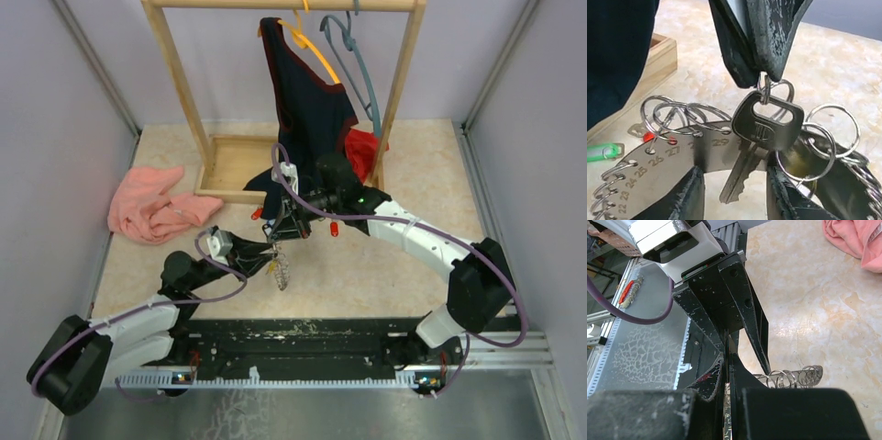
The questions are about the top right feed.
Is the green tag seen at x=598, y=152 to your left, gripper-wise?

Yes.

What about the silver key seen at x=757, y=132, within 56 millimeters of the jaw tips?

Yes.

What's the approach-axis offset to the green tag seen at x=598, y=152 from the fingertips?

14.8 centimeters.

